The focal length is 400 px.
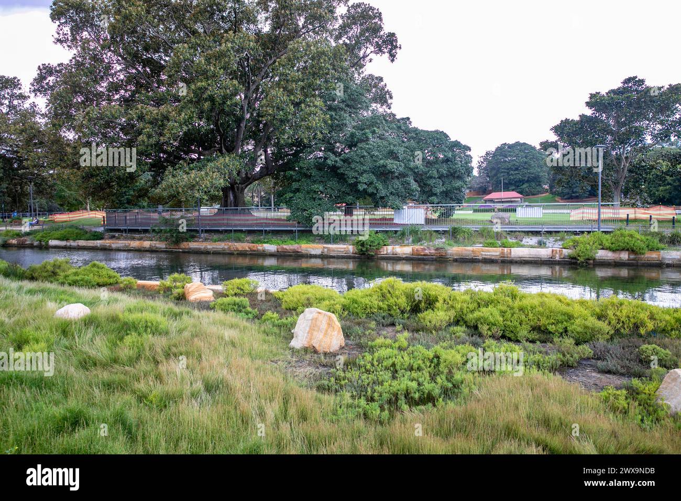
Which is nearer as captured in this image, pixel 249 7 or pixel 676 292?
pixel 676 292

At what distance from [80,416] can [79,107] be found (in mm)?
24023

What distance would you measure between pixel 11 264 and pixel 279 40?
17032 mm

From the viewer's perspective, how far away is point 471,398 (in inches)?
142

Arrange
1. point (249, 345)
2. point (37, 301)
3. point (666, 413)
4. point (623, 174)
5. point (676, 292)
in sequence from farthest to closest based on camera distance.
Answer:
point (623, 174), point (676, 292), point (37, 301), point (249, 345), point (666, 413)

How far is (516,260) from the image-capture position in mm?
17312

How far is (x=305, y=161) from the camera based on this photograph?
2269 centimetres

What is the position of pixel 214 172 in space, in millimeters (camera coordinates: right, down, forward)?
(-6187, -3820, 19531)

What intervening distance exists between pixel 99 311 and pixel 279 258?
14.1 meters

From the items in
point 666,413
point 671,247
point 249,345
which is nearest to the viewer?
point 666,413

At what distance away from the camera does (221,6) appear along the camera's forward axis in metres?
19.5

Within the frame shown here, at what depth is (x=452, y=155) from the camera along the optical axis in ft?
80.8

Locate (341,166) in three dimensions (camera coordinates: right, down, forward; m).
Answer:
(0.07, -4.69, 22.31)

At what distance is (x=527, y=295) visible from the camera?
272 inches

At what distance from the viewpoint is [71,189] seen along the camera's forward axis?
48.9 metres

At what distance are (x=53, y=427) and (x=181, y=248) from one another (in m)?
22.2

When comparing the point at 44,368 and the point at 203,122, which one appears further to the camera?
the point at 203,122

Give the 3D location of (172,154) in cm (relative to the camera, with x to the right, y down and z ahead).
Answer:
(-1028, -587, 2428)

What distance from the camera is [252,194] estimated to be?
6650 centimetres

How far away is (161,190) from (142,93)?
6.20 meters

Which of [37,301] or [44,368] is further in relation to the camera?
[37,301]

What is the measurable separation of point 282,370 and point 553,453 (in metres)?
2.76

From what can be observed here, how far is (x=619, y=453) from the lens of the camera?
270 cm
